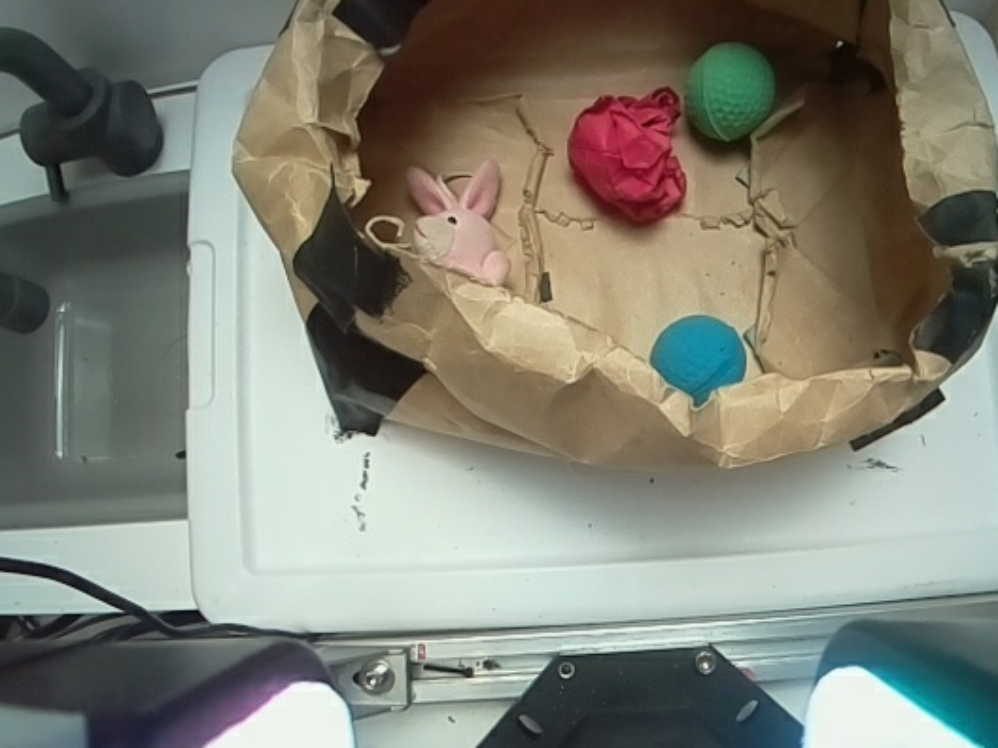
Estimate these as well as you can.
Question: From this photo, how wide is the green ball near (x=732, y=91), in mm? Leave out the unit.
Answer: 43

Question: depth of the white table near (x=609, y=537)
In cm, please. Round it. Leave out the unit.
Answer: 29

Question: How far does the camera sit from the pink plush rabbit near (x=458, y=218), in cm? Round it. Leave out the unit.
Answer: 27

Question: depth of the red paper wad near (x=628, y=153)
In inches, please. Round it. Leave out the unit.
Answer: 10

